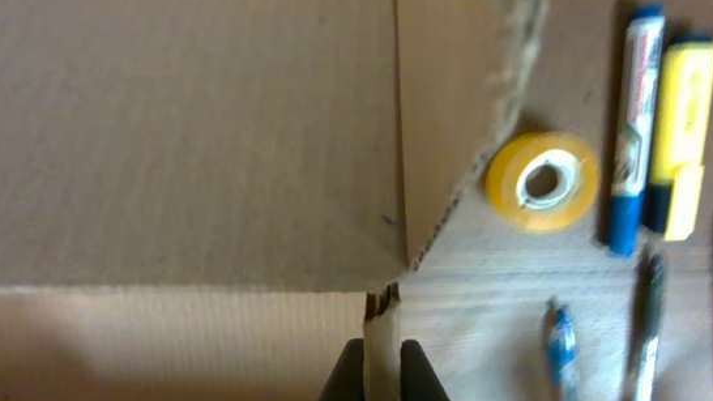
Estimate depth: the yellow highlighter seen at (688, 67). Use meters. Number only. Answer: 0.232
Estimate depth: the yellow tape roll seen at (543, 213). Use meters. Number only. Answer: 0.232
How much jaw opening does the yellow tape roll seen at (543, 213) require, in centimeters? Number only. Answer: 6.3
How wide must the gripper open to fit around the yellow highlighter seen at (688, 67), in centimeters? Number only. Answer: 2.8
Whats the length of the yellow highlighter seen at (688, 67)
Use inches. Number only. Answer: 4.6
